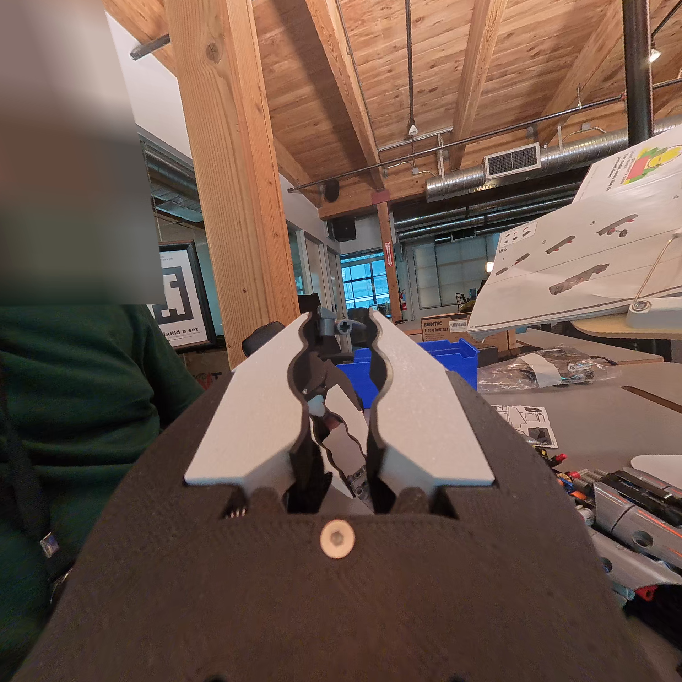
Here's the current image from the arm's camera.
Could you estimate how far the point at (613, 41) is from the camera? 2679 mm
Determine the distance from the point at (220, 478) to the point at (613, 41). 4644 mm
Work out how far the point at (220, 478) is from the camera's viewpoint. 63 mm
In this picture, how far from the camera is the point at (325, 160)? 4374 mm
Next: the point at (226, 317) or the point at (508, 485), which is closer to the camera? the point at (508, 485)
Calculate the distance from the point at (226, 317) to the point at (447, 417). 810 mm
